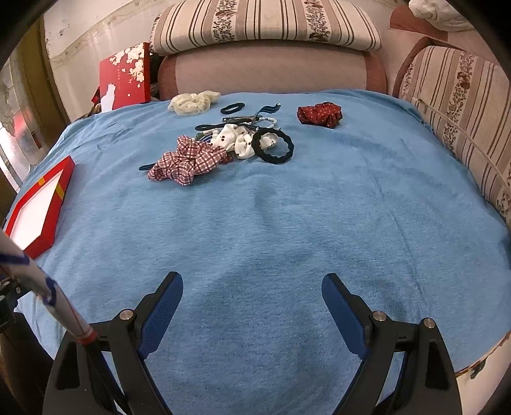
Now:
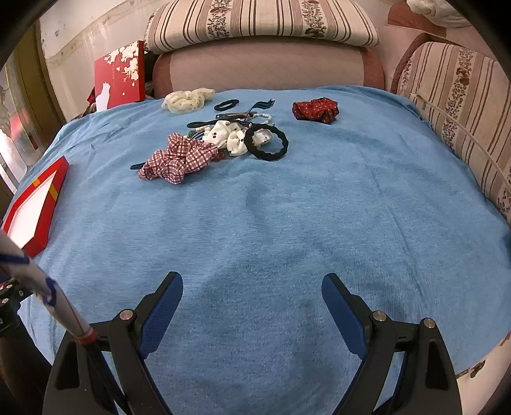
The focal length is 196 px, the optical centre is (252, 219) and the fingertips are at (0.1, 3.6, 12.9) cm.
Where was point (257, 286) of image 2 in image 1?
[266, 283]
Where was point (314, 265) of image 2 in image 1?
[320, 263]
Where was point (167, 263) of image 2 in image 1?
[179, 261]
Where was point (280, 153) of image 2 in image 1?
[286, 156]
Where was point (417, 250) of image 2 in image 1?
[417, 251]
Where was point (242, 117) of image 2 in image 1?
[249, 121]
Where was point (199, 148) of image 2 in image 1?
[208, 151]
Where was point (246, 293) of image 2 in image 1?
[255, 289]
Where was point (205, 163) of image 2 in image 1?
[214, 166]
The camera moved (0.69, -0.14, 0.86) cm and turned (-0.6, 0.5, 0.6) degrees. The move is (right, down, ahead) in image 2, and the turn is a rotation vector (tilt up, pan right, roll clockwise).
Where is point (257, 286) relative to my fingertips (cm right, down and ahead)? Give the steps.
In image 1: (266, 283)
Lens distortion: small
Without the rotation = (266, 283) rotated by (0.6, -0.5, -0.6) degrees = (265, 281)
Shift in x = 265 − 257 = 8 px, too small to triangulate
Depth by eye ≈ 14.2 cm
Right of the camera ≈ 0.4 cm
Down from the camera ≈ 5.0 cm
Offset = (right, down, depth) − fingertips = (0.4, 5.0, 14.2) − (0.1, 3.6, 12.9) = (0.3, 1.4, 1.3) cm
Is that point where the fingertips would close? maybe
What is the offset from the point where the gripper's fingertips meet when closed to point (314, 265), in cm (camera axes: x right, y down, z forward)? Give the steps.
In image 1: (320, 263)
Lens distortion: small
Without the rotation = (320, 263) rotated by (0.6, -0.5, -0.6) degrees = (318, 260)
Shift in y = 260 − 265 = -5 px, too small to triangulate
Depth by eye ≈ 14.9 cm
Right of the camera ≈ 4.9 cm
Down from the camera ≈ 3.6 cm
Offset = (right, down, depth) − fingertips = (4.9, 3.6, 14.9) − (0.1, 3.6, 12.9) = (4.8, 0.0, 2.0) cm
Is that point where the fingertips would close? no
